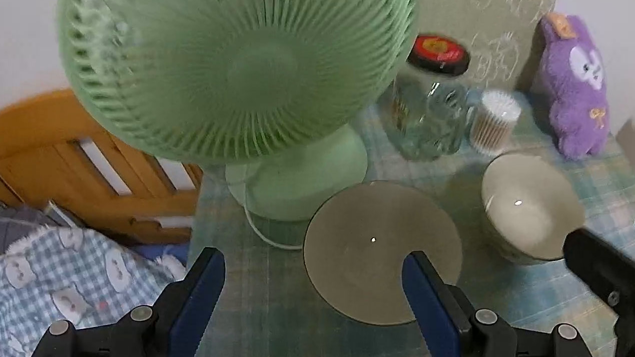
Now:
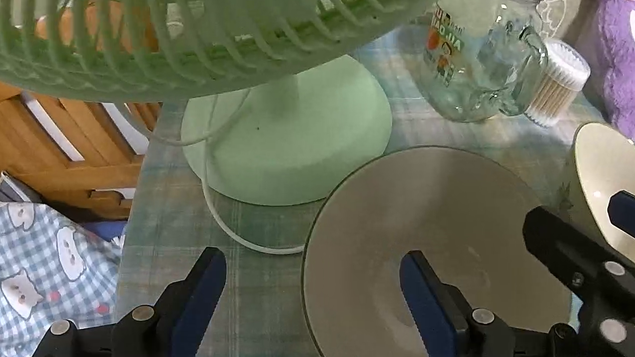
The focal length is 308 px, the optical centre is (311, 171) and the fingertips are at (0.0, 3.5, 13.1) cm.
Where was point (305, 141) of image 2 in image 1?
[309, 180]
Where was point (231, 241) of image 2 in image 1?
[264, 243]
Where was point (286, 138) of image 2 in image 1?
[296, 179]
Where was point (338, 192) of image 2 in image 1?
[321, 209]
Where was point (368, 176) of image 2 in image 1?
[338, 199]
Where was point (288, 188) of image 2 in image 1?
[299, 210]
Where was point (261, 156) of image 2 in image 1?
[281, 191]
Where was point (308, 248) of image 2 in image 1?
[304, 247]
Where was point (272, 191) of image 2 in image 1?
[289, 212]
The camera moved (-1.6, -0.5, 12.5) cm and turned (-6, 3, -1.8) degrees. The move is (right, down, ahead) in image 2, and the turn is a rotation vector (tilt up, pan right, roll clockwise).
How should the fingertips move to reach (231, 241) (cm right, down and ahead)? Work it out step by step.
Match in image 1: (264, 243)
Lens distortion: small
Without the rotation = (264, 243) rotated by (6, -3, 1.8) degrees = (247, 208)
Shift in y = 208 − 241 = -33 px
Pixels from centre = 208 − 171 = 37 px
Depth = (focal length × move down − pixels from centre × move ahead) / shift = (308 × (-0.5) − 37 × 12.5) / (-33) = (-154 − 462.5) / (-33) = -616.5 / (-33) = 18.7 cm
Right of the camera ≈ -5.0 cm
Down from the camera ≈ 4.4 cm
From the fingertips = (right, down, depth) − fingertips = (-5.0, 4.4, 18.7) − (0.0, 3.5, 13.1) = (-5.0, 0.9, 5.6) cm
Is that point where the fingertips would close? no
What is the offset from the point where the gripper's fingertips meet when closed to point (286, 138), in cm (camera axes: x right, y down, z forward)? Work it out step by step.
Match in image 1: (296, 179)
Lens distortion: small
Without the rotation = (296, 179) rotated by (6, -3, 1.8) degrees = (280, 146)
Shift in y = 146 − 138 = 8 px, too small to triangulate
Depth by eye ≈ 20.9 cm
Right of the camera = (x − centre x) × depth / focal length = (286 − 311) × 20.9 / 308 = -1.7 cm
Down from the camera = (y − centre y) × depth / focal length = (138 − 171) × 20.9 / 308 = -2.2 cm
From the fingertips = (right, down, depth) − fingertips = (-1.7, -2.2, 20.9) − (0.0, 3.5, 13.1) = (-1.7, -5.7, 7.8) cm
Is that point where the fingertips would close? no
